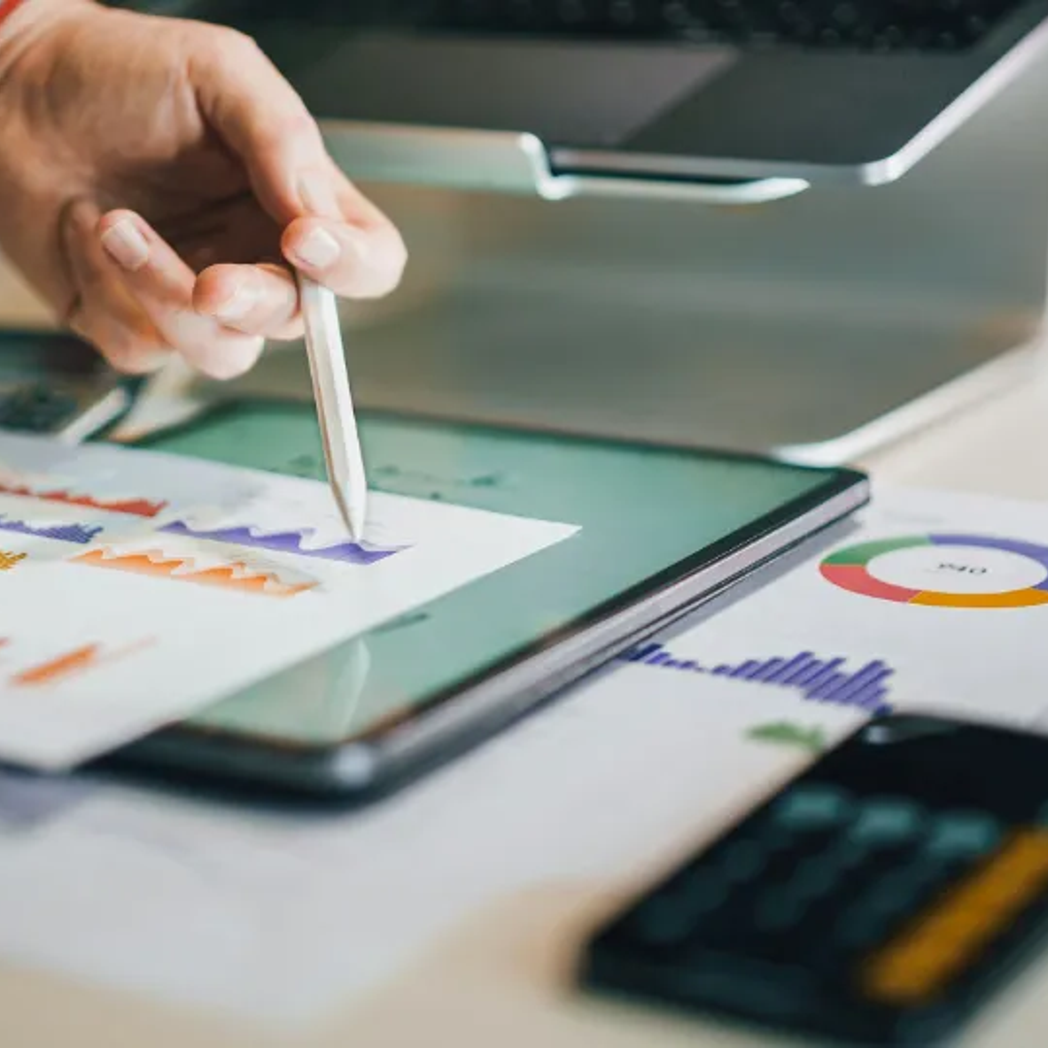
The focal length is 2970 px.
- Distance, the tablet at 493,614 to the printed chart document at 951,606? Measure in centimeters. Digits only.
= 12.9
